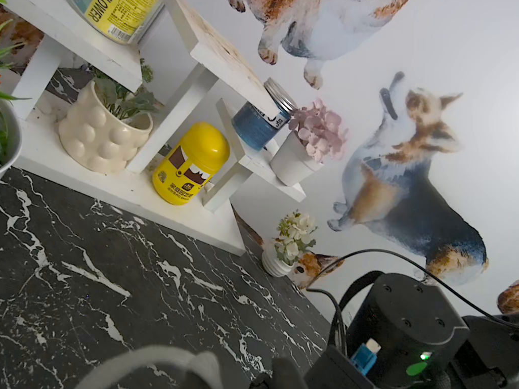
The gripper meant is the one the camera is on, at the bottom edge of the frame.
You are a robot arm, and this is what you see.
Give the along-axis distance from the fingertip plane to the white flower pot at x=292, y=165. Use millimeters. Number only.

394

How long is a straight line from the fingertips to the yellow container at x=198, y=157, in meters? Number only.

0.412

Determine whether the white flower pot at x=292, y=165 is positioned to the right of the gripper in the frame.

Yes

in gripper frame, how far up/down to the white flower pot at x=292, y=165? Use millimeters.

down 113

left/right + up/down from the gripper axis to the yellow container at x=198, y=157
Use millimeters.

left 70, down 101

